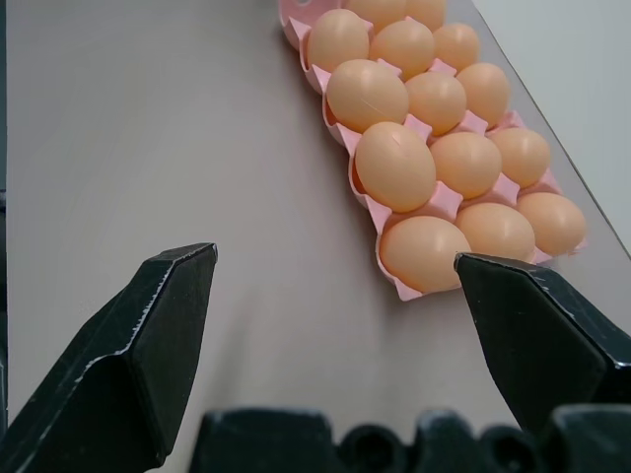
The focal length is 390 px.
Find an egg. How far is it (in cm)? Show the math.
Pixel: (419, 248)
Endpoints: (412, 287), (434, 217)
Apparent size = sqrt((434 - 412)**2 + (287 - 217)**2) = 73 px
Actual size ~ 3.7 cm
Distance from the camera = focal length * actual size / apparent size = 390 * 3.7 / 73 = 19.8 cm
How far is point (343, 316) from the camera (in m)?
0.20
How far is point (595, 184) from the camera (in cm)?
29.8
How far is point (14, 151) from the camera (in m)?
0.20
